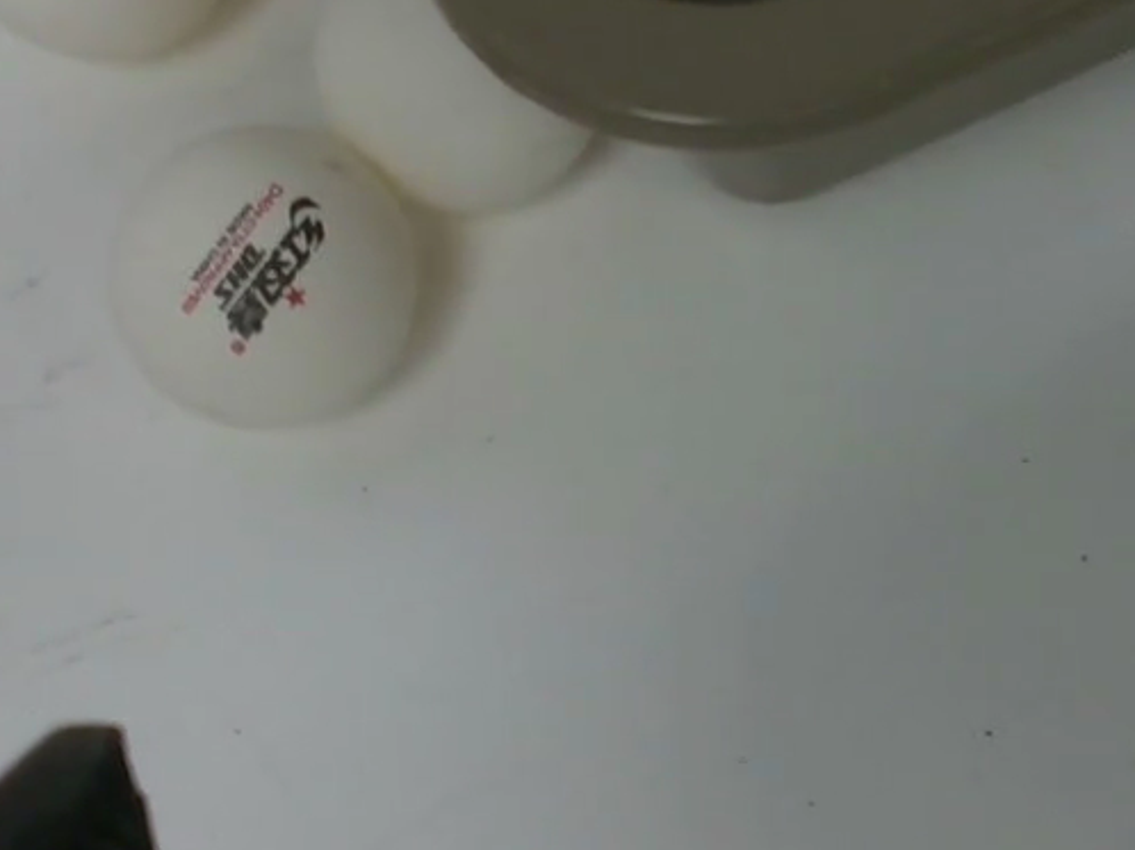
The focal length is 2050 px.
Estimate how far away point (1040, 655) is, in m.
0.268
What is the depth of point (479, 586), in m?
0.277
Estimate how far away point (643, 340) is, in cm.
28.9
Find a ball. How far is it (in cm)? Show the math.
Pixel: (263, 240)
Edge pixels: (112, 278), (418, 278)
Apparent span = 418 - 112 = 306 px
Physical span ~ 3.9 cm
Depth = focal length * physical span / apparent span = 2050 * 3.9 / 306 = 26.1 cm
